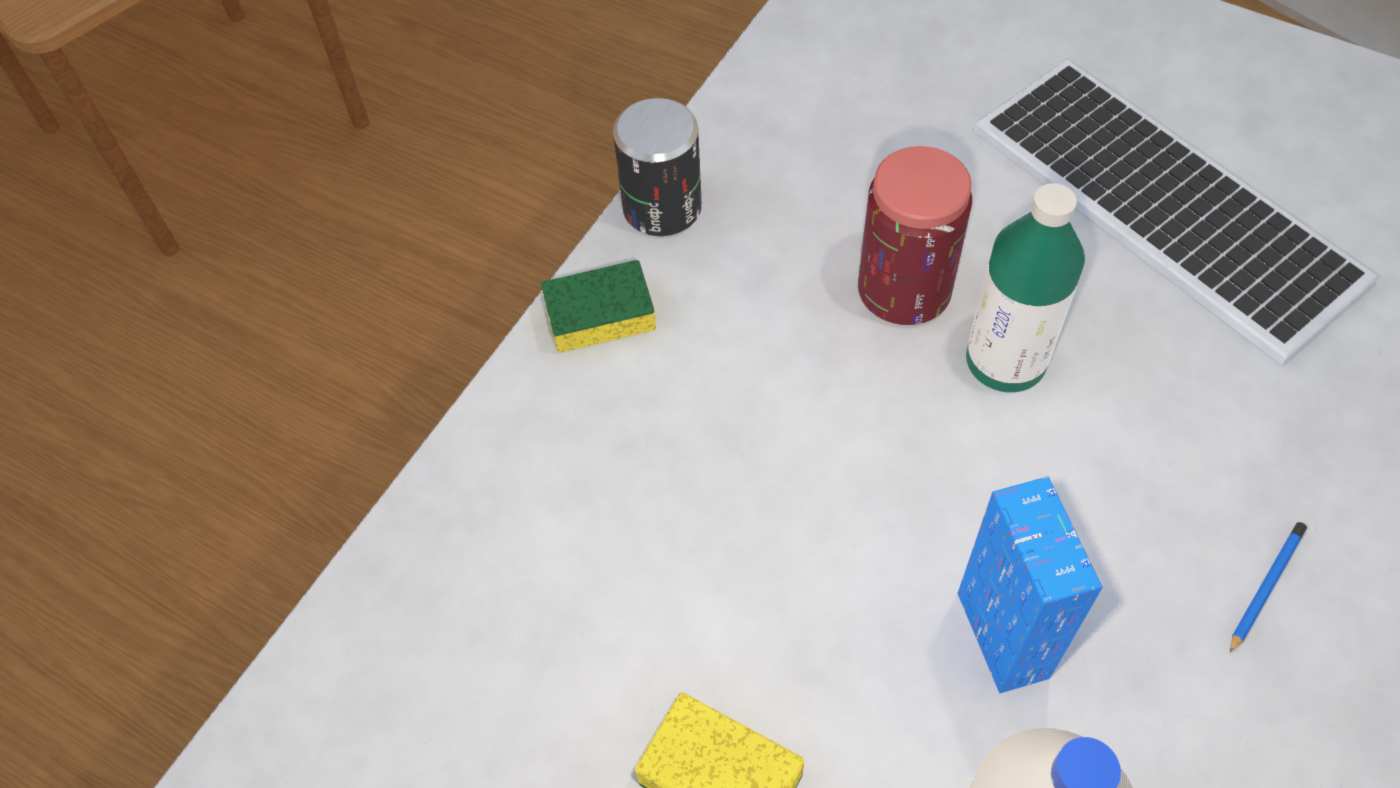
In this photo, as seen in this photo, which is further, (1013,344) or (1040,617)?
(1013,344)

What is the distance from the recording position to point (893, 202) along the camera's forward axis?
101.9 centimetres

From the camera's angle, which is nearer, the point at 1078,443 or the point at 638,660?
the point at 638,660

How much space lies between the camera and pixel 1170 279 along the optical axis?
3.768 ft

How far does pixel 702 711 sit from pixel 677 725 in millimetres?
20

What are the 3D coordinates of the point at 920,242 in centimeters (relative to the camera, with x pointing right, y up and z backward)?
(17.5, 12.1, -103.1)

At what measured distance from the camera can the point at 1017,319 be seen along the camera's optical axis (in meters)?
1.01

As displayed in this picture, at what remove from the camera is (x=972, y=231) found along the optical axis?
1188 mm

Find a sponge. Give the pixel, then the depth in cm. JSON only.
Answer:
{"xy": [713, 753], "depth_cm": 90.5}

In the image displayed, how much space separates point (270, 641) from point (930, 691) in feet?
1.66

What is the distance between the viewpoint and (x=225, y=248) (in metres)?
2.08

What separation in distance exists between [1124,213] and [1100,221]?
0.071ft

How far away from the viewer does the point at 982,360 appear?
1.08 m

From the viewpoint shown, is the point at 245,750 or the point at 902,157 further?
the point at 902,157

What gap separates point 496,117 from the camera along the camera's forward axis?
2.21 meters

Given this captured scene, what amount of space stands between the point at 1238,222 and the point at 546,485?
659 mm

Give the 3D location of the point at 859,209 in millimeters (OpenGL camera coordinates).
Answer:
(148, 172, -1206)

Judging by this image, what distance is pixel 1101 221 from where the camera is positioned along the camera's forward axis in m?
1.18
